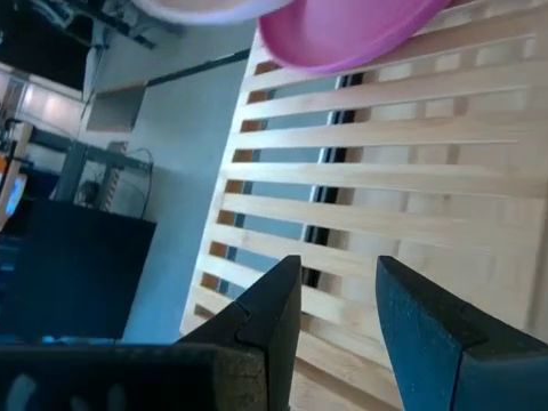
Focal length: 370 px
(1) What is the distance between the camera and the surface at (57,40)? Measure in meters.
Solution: The surface at (57,40) sits about 4.466 meters away.
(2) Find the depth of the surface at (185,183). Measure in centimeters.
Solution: I'd estimate 248.6 centimeters.
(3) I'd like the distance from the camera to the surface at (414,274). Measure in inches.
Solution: Estimated at 3.5 inches.
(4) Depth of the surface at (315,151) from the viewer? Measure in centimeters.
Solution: About 25.7 centimeters from the camera.
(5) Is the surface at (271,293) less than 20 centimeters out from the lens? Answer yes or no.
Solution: Yes
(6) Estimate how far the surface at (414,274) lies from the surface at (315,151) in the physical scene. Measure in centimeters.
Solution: Somewhere around 17.7 centimeters.
